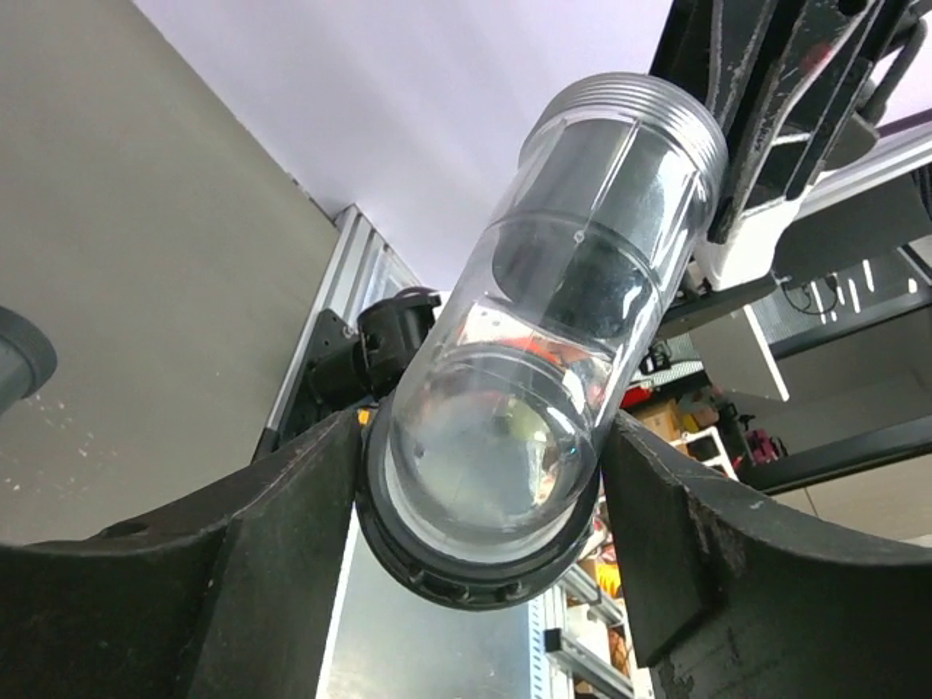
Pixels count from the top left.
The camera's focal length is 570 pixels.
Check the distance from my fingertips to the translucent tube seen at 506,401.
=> About 1.1 in.
